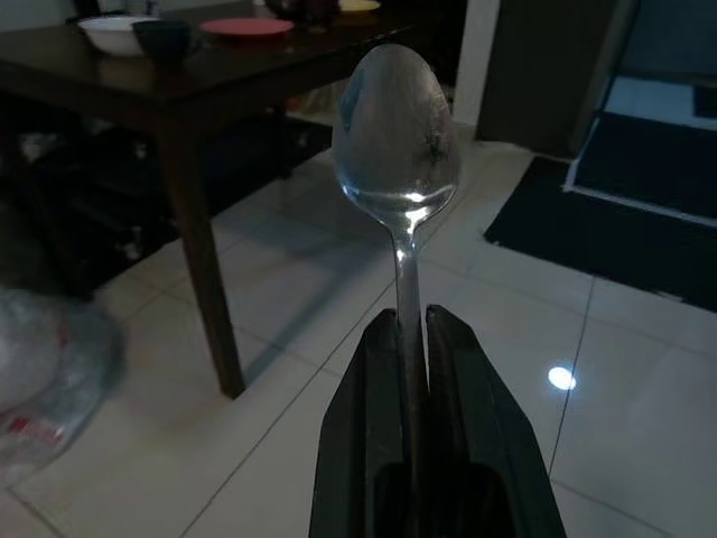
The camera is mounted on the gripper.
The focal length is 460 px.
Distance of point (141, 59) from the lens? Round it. 0.81 meters
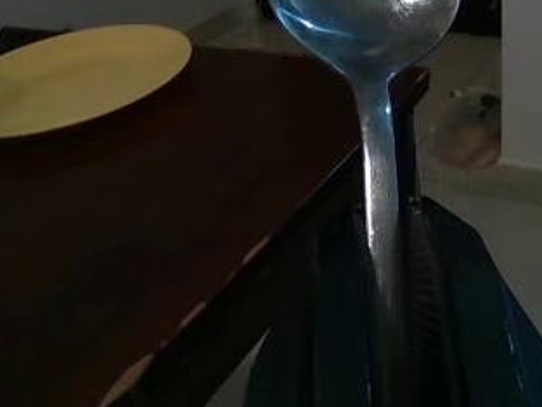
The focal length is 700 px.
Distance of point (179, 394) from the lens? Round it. 0.34 meters
